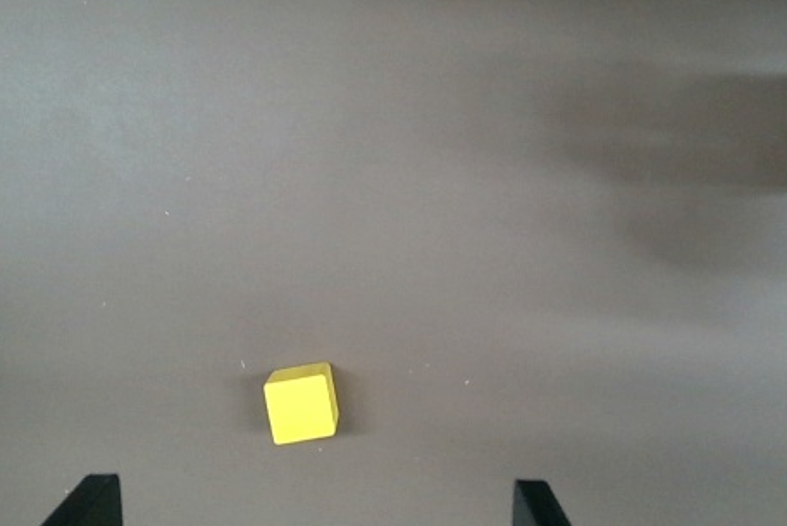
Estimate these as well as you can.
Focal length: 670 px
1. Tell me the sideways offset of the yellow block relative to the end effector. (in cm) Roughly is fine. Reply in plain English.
With respect to the gripper tips, the lateral displacement of the yellow block is 4cm left.
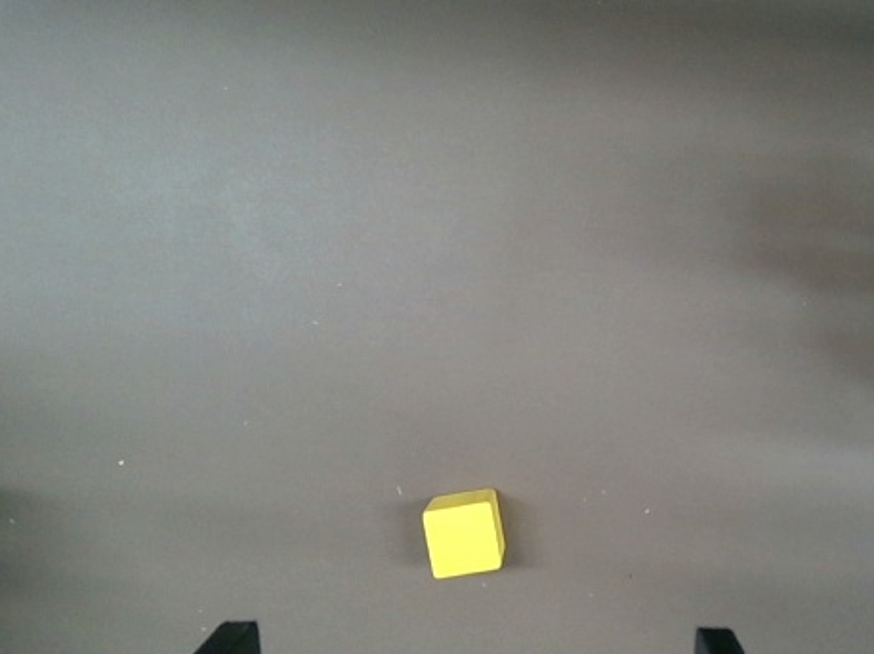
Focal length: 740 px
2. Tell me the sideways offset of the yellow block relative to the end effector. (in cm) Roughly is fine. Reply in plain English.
With respect to the gripper tips, the lateral displacement of the yellow block is 4cm left.
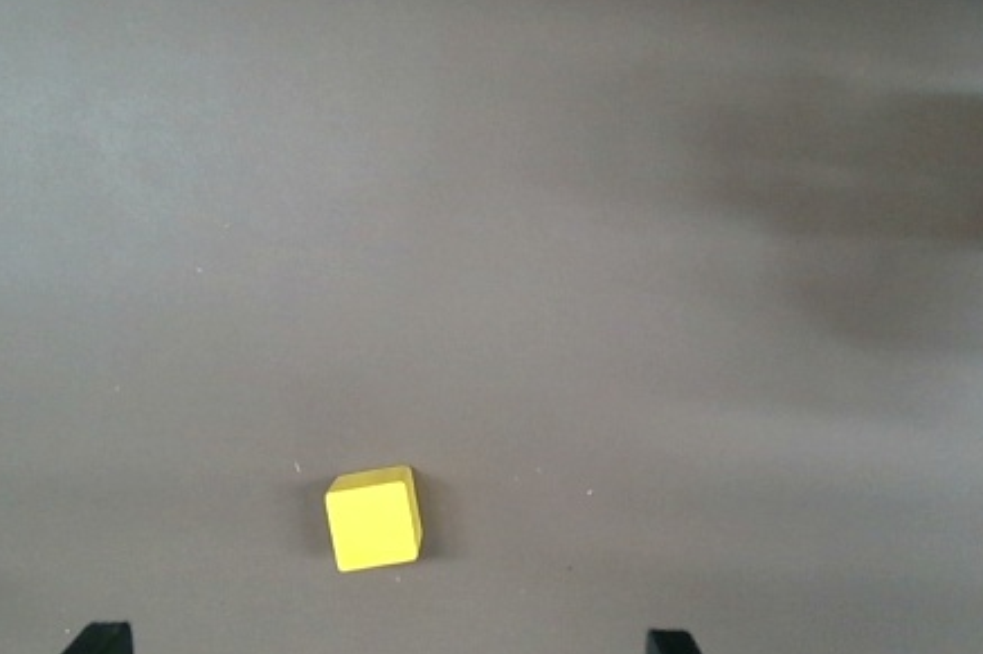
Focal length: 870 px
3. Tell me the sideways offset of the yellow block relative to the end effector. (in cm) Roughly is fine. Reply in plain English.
With respect to the gripper tips, the lateral displacement of the yellow block is 4cm left.
